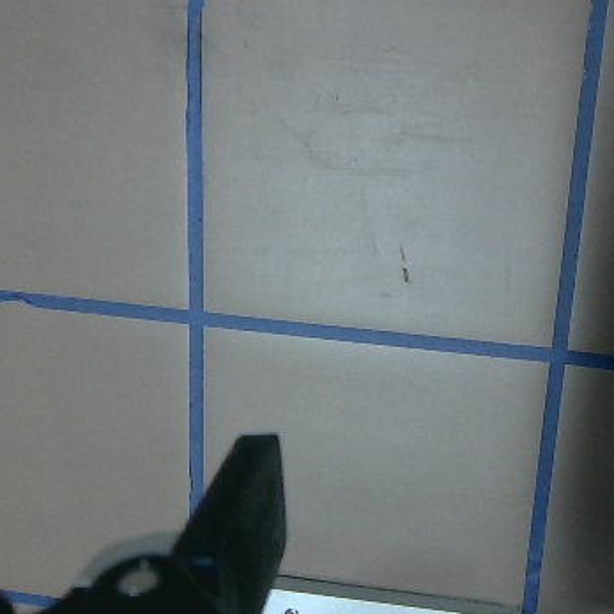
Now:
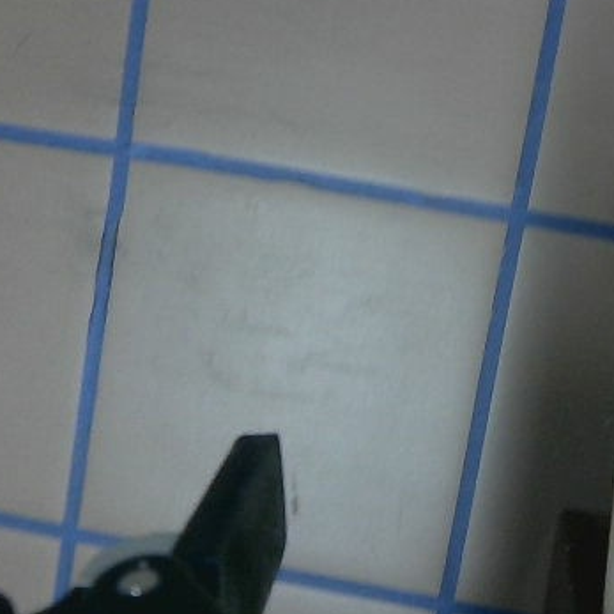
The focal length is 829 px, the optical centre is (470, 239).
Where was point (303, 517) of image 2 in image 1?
[416, 289]
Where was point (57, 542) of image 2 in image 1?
[185, 329]
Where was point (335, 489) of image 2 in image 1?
[443, 259]
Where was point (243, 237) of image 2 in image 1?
[327, 19]
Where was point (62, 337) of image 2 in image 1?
[164, 138]
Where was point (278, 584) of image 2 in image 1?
[399, 353]
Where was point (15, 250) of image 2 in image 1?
[105, 57]
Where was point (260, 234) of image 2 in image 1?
[344, 13]
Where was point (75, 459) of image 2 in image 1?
[193, 255]
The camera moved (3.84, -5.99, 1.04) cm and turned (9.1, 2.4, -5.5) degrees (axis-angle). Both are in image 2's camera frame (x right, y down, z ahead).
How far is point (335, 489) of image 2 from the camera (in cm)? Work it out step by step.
In image 1: (443, 259)
Lens distortion: small
Corrected for the turn = (443, 259) rotated by (-9.1, -2.4, 5.5) degrees = (399, 388)
Shift in y = 388 - 489 = -101 px
Pixels from centre = 388 - 239 = 149 px
Depth = (focal length · move down - pixels from centre · move ahead) / shift = (829 · (-5.99) - 149 · 1.04) / (-101) = (-4965.71 - 154.96) / (-101) = -5120.67 / (-101) = 50.7 cm
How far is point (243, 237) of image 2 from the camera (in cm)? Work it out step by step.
In image 1: (327, 19)
Lens distortion: small
Corrected for the turn = (327, 19) rotated by (-9.1, -2.4, 5.5) degrees = (311, 140)
Shift in y = 140 - 237 = -97 px
Pixels from centre = 140 - 239 = -99 px
Depth = (focal length · move down - pixels from centre · move ahead) / shift = (829 · (-5.99) - (-99) · 1.04) / (-97) = (-4965.71 - (-102.96)) / (-97) = -4862.75 / (-97) = 50.1 cm
